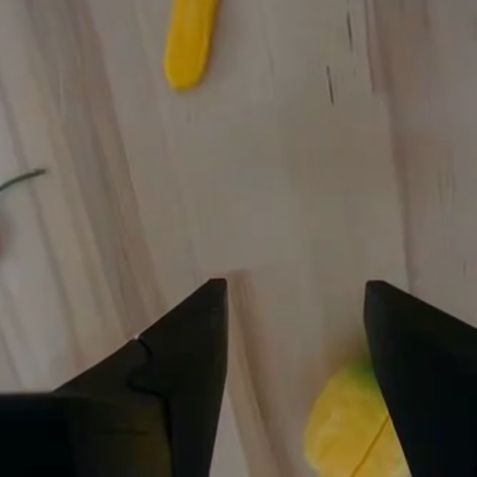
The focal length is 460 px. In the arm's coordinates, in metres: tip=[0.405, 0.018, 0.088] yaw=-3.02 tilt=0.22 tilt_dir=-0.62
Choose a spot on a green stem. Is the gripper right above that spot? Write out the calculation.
Green stem: at (362, 370)
Spot straight below the gripper: (315, 224)
Gap right in the image: about 0.022 m
Gap up in the image: about -0.061 m
Image right, in the arm's axes = (cos(yaw), sin(yaw)) = (cos(-3.02), sin(-3.02)) = (-0.993, -0.121)
Image up, in the arm's axes = (-sin(yaw), cos(yaw)) = (0.121, -0.993)
Move = gap right * image right + gap up * image up = 0.022 * (-0.993, -0.121) + (-0.061) * (0.121, -0.993) = (-0.029, 0.058) m
Goal = tip + move = (0.405, 0.018) + (-0.029, 0.058) = (0.376, 0.076) m
Distance to move = sqrt((-0.029)^2 + 0.058^2) = 0.065 m
Lined up (within 0.02 m)? 0.065 >= 0.02, so no
